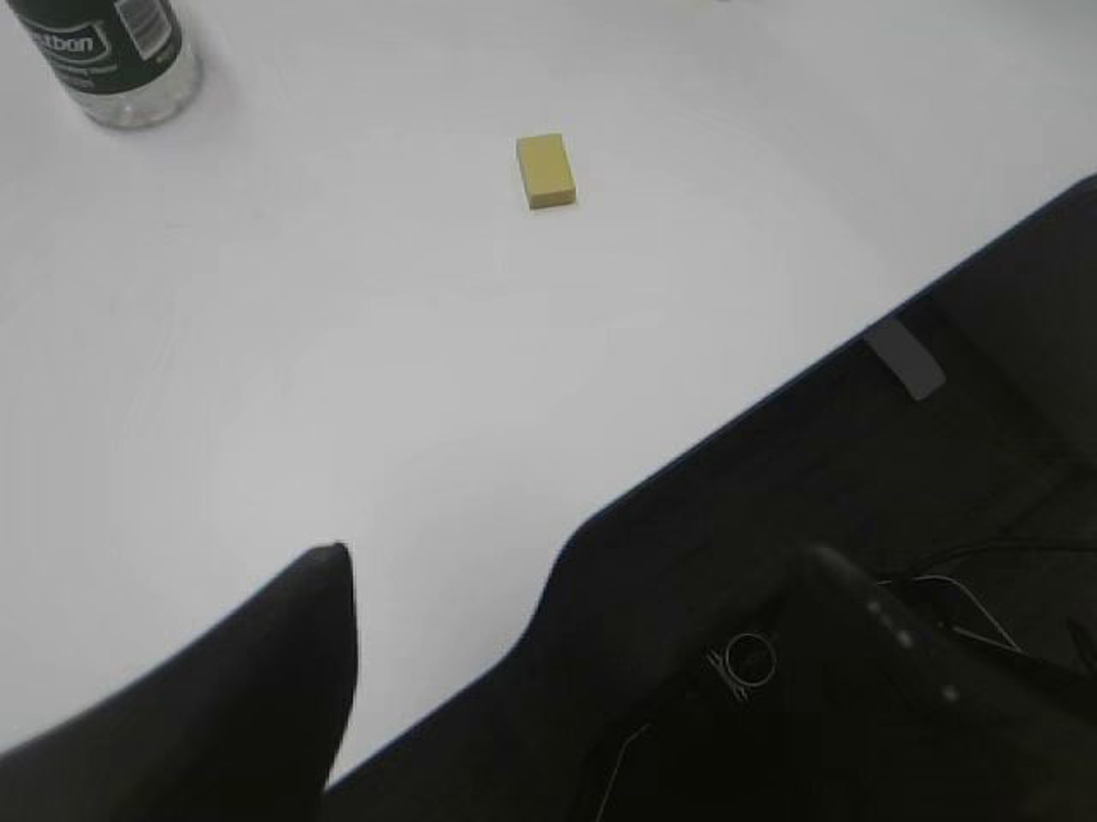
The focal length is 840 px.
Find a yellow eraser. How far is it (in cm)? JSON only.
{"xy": [542, 158], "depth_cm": 37.9}
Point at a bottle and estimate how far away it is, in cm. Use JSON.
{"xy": [124, 59], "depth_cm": 35.7}
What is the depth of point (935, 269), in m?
0.377
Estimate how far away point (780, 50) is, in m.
0.425
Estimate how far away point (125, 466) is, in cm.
32.7
